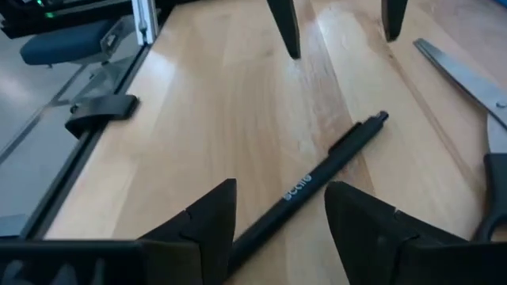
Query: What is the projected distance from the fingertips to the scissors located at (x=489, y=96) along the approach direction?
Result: 2.2 inches
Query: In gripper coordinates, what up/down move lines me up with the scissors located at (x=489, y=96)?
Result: 1.1 inches up
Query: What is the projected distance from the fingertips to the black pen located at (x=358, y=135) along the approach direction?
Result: 1.6 inches
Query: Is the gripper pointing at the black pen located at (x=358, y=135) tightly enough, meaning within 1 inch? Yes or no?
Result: no
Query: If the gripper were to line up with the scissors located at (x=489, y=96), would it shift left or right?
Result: right
